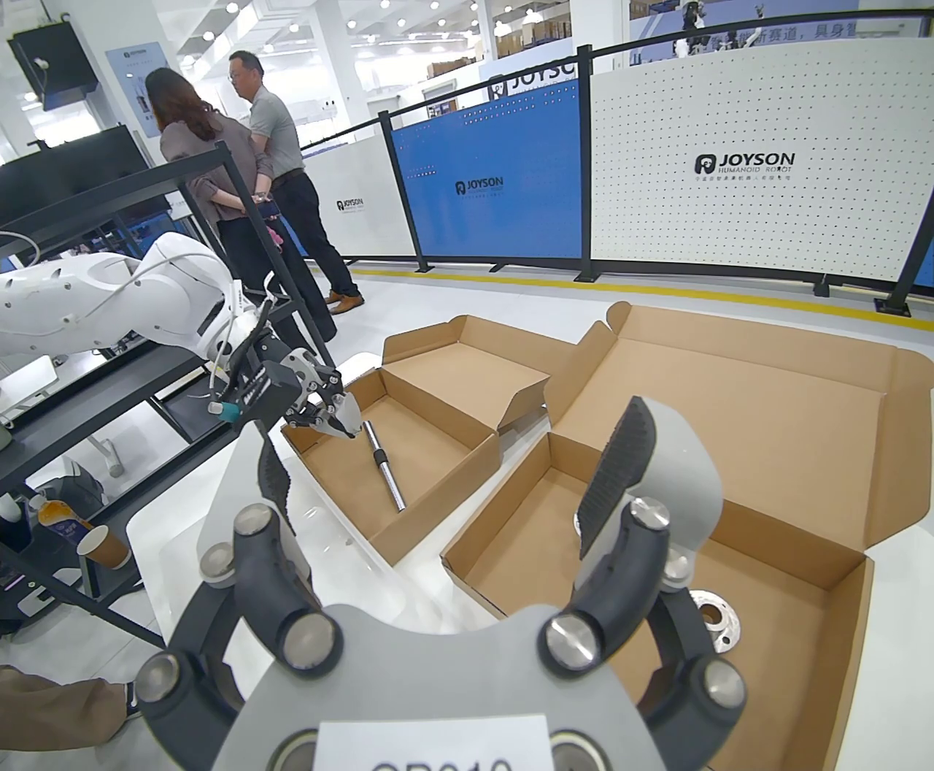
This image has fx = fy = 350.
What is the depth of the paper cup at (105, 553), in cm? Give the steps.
Actual span: about 9.4 cm
Opposite edges: (86, 534), (120, 568)
Apparent span = sqrt((120 - 86)^2 + (568 - 534)^2) = 48 px
Depth = focal length * actual span / apparent span = 350 * 9.4 / 48 = 68.5 cm
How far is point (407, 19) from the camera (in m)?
3.22
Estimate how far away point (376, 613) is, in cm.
38.4
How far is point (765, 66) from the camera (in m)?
1.22
